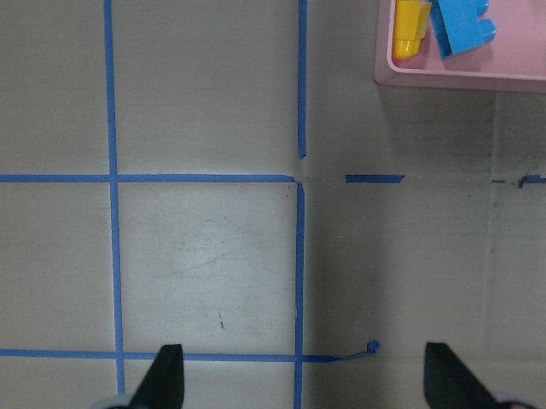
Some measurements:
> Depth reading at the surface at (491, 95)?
That's 48.4 cm.
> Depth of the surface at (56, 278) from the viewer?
Roughly 52.8 cm.
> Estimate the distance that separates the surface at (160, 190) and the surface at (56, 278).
Estimated: 18.7 cm.
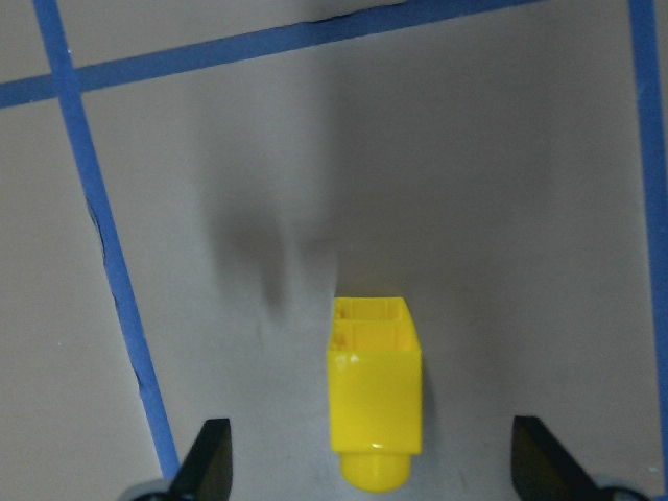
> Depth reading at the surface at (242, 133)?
That's 19.6 cm.
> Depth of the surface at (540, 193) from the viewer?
Roughly 19.6 cm.
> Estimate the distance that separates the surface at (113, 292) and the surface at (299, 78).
Estimated: 12.2 cm.
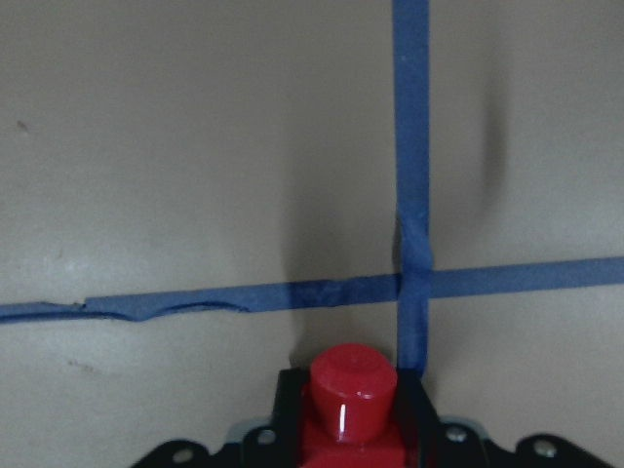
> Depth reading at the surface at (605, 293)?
That's 15.5 cm.
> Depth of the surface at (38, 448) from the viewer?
Roughly 16.5 cm.
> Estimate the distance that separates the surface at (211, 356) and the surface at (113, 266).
Estimated: 4.4 cm.
